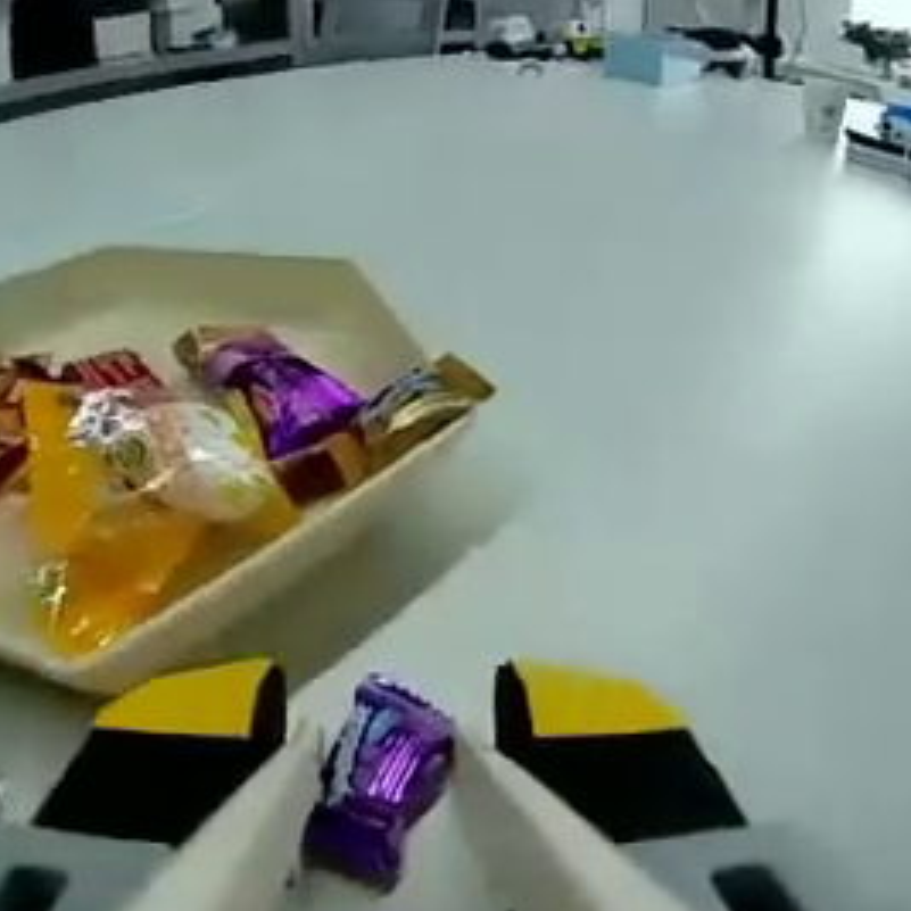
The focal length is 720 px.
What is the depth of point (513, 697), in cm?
9.8
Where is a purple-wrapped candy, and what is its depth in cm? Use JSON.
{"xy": [387, 769], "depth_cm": 11.8}
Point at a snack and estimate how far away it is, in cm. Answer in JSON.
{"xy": [431, 394], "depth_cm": 18.6}
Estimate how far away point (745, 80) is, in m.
1.49
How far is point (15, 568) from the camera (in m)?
0.14
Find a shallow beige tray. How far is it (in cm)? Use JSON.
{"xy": [107, 298], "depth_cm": 28.9}
